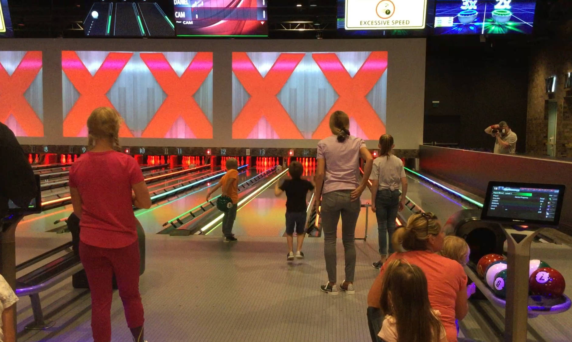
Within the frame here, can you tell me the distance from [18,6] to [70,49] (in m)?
1.58

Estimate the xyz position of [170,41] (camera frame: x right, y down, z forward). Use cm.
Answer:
(-314, -354, 1354)

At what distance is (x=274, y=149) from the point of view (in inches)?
526

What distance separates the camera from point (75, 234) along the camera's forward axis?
3188mm

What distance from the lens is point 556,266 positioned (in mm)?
3920

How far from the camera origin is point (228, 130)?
13.5 m

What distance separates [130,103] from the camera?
534 inches

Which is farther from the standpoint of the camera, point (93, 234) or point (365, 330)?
point (365, 330)

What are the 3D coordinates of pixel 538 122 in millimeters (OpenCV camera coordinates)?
(6688, -1292, 13164)

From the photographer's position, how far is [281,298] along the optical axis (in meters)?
3.17

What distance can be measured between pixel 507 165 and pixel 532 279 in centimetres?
504

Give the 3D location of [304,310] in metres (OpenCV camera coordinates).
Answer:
(0.11, 0.83, 2.96)

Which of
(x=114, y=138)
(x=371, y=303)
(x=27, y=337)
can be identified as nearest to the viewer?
(x=371, y=303)

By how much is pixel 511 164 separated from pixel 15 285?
644 centimetres

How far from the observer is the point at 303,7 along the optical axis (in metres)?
12.1

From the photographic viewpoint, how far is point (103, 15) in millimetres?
10281

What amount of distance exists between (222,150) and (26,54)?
603 centimetres

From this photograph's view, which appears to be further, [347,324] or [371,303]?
[347,324]

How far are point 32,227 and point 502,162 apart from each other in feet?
20.6

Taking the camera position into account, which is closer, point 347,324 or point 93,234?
point 93,234

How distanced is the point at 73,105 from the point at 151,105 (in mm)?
2146

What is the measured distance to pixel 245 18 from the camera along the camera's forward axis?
9.43 metres

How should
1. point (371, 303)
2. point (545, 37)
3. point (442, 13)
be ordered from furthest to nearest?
1. point (545, 37)
2. point (442, 13)
3. point (371, 303)
